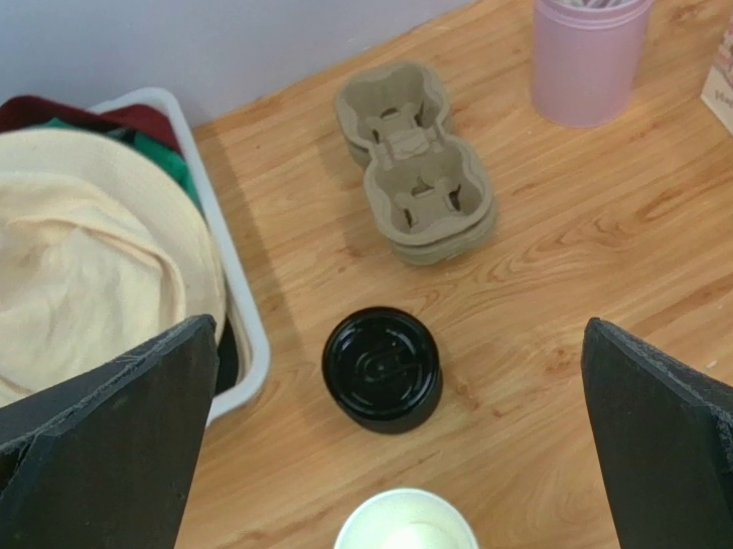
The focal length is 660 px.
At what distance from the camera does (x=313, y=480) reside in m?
0.565

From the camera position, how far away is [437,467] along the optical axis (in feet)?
1.802

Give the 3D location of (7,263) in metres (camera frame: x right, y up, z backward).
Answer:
(-0.239, 0.007, -0.448)

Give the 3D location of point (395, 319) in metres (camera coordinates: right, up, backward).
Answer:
(0.023, -0.035, -0.512)

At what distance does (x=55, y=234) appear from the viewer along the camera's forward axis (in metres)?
0.493

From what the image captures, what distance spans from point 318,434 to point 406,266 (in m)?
0.177

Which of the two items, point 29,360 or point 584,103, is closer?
point 29,360

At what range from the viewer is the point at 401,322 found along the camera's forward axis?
20.15 inches

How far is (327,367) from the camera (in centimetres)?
50.2

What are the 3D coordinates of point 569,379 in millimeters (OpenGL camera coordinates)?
(176, -91, -558)

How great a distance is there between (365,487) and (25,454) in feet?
1.650

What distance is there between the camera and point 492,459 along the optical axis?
54.3 centimetres

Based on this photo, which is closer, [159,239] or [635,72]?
[159,239]

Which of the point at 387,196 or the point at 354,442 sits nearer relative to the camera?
the point at 354,442

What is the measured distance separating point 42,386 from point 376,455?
26.5cm

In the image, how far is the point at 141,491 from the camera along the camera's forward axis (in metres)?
0.109

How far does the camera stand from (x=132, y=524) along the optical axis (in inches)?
4.18

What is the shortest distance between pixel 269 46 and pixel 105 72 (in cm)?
16.9

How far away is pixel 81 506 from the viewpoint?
0.090 meters

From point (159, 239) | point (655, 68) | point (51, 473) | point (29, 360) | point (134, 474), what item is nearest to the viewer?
point (51, 473)

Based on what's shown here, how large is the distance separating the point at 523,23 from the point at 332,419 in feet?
1.617

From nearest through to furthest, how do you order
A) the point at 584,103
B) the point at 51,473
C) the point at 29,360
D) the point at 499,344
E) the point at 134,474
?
the point at 51,473, the point at 134,474, the point at 29,360, the point at 499,344, the point at 584,103

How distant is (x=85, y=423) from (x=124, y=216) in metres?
0.461
